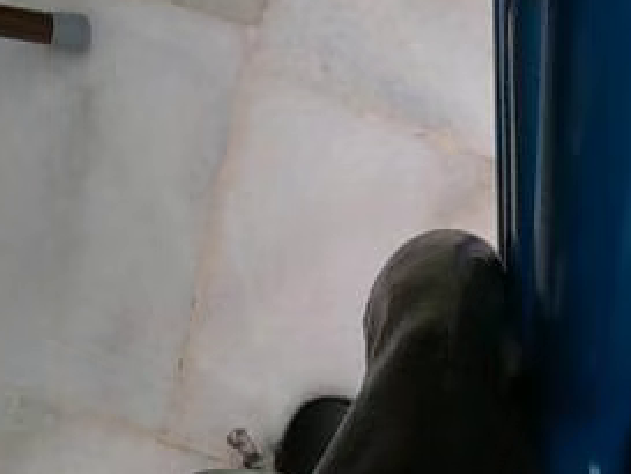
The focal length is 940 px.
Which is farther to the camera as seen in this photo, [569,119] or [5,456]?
[5,456]

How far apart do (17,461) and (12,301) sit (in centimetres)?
10.4

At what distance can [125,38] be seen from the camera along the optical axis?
64.7 centimetres

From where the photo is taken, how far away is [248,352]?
2.015 feet

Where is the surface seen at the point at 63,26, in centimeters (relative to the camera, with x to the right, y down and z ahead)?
(-16.5, -13.8, 64.9)

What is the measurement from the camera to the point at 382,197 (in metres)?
0.617

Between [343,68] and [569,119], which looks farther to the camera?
[343,68]

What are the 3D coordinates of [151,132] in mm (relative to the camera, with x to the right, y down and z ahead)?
(-107, -68, 638)

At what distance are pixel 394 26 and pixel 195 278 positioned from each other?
0.212 metres

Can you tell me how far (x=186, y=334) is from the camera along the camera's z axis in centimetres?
62.0

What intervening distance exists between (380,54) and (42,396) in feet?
1.034

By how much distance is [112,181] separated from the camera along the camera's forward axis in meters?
0.637

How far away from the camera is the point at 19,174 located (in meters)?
0.644

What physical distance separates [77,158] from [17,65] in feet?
0.245

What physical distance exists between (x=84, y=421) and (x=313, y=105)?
0.255 metres

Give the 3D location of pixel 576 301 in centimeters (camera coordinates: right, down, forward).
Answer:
(1.7, 0.4, 5.9)

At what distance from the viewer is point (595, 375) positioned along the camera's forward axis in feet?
0.196

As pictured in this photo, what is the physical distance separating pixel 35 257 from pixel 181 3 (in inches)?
7.64

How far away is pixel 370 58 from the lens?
0.629 m

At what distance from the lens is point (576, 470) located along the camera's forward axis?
0.061 m
